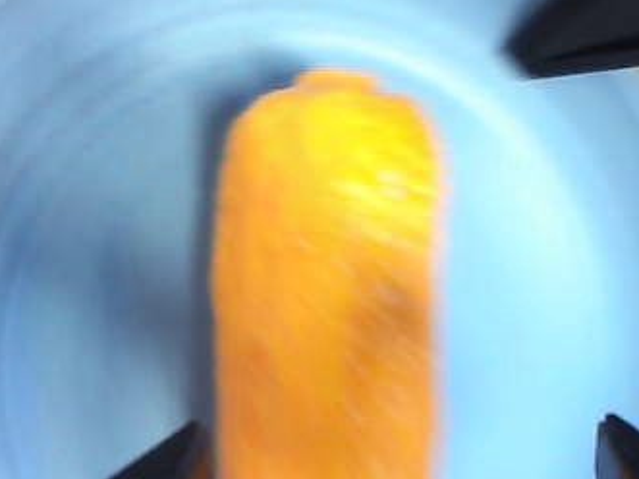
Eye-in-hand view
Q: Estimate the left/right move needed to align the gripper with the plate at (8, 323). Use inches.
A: 3.6 in to the left.
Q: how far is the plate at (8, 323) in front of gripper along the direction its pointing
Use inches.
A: 3.0 in.
